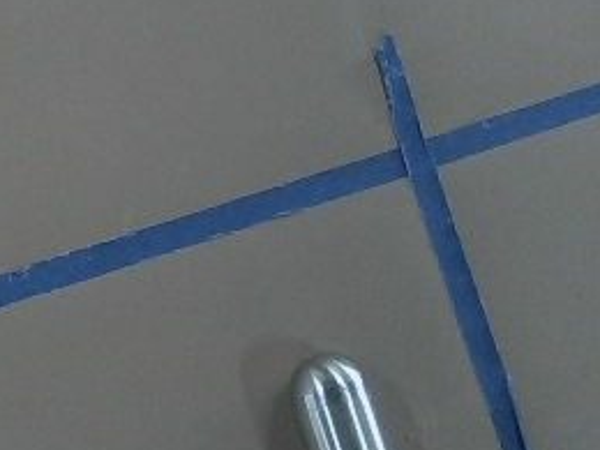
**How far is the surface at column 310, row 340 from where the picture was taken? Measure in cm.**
35.1 cm

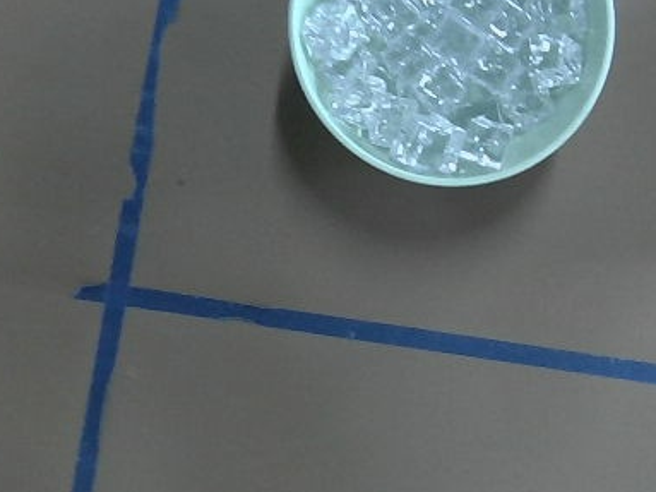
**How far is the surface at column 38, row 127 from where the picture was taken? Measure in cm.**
39.1 cm

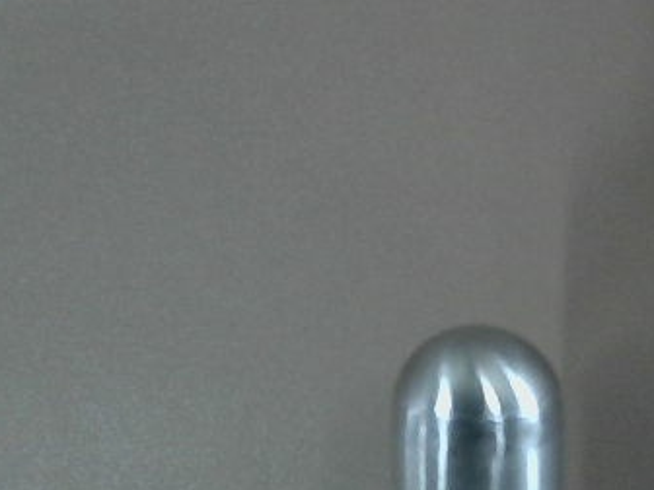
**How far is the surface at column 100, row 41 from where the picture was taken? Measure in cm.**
17.4 cm

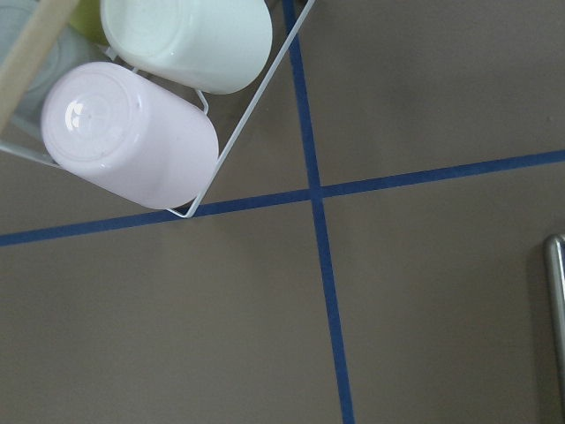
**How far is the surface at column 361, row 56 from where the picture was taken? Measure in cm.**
35.7 cm

